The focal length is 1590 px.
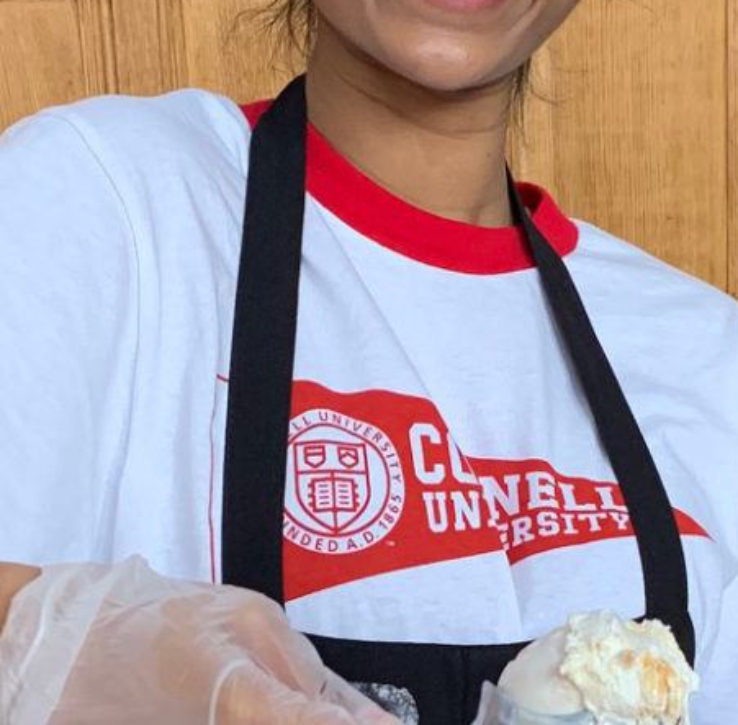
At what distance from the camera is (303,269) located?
1059mm

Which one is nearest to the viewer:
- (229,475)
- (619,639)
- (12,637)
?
(12,637)

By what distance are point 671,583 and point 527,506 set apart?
11 cm

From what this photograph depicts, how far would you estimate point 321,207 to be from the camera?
1.09 meters

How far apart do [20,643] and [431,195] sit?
1.94 feet

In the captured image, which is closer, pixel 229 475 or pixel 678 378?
pixel 229 475

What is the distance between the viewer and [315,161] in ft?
3.66

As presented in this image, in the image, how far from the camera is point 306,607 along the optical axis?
978mm

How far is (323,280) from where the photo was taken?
1057 mm

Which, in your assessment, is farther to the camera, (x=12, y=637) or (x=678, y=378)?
(x=678, y=378)

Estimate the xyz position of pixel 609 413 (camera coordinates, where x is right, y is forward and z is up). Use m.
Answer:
(0.17, 1.10, -0.03)

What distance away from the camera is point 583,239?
4.08 feet

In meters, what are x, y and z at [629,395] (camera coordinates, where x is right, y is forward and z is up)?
(0.19, 1.16, -0.02)

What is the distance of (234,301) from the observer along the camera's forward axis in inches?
39.3

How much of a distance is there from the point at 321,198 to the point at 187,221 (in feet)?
0.44

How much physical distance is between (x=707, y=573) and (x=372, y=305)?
31cm

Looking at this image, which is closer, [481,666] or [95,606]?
[95,606]

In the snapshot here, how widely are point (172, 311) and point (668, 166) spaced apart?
1.13 meters

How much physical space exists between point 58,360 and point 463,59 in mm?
343

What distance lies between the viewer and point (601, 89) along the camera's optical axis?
1.91 meters

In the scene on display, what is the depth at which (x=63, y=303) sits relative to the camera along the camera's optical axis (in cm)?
89

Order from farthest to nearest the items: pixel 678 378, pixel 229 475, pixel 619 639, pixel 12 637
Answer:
pixel 678 378 > pixel 229 475 > pixel 619 639 > pixel 12 637

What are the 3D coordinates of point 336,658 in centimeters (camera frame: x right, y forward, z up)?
(-2, 96, -18)
